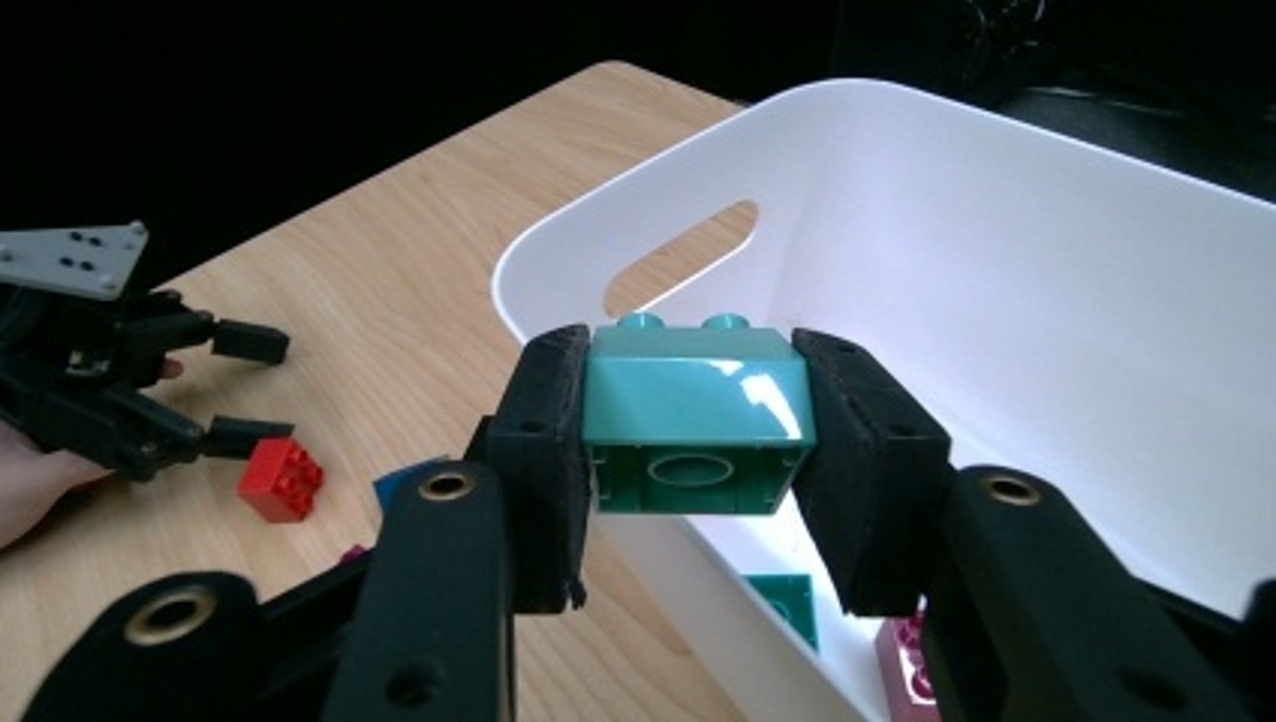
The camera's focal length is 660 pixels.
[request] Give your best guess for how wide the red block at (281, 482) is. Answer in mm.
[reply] 39
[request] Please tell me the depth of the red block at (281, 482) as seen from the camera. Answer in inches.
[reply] 12.5
